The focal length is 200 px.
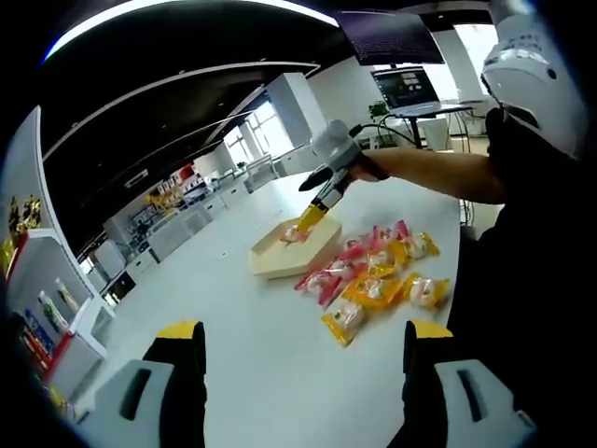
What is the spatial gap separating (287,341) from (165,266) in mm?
841

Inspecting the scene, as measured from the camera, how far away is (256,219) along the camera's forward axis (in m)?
0.744

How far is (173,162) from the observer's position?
17.046 feet

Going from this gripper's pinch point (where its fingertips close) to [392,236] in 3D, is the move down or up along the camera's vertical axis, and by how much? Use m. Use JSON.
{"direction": "up", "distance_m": 0.034}

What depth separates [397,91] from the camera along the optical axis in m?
0.715

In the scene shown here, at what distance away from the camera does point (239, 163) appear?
554.4cm

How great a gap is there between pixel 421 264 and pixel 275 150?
5.430 meters

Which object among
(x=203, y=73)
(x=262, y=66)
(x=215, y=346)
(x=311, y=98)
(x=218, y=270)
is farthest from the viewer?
(x=311, y=98)

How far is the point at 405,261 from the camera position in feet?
0.866

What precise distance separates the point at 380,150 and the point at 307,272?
25.9 centimetres

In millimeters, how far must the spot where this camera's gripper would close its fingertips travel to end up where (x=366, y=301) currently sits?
127

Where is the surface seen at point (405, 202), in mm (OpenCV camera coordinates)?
(231, -57, 410)

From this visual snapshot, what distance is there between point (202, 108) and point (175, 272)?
4.365 metres

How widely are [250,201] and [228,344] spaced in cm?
91.8

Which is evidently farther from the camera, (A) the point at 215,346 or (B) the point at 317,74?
(B) the point at 317,74

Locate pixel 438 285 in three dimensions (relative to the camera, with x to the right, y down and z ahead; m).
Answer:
(0.155, 0.067, 0.182)

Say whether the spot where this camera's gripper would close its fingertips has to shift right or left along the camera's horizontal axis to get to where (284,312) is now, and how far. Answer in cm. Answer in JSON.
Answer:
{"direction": "left", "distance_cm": 3.0}

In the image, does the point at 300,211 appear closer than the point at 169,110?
Yes

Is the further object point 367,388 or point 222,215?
point 222,215

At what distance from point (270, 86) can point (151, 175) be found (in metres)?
4.582

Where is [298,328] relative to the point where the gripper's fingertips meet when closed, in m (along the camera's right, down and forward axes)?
(-0.007, 0.089, 0.122)

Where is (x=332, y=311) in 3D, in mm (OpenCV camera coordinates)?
(37, 114, 249)

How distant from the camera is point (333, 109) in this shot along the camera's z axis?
428.4 centimetres

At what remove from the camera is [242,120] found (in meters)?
5.033

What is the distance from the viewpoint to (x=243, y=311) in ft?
1.042

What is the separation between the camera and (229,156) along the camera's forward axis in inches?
217.58

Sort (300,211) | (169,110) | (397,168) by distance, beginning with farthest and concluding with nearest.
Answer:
(169,110) > (300,211) > (397,168)
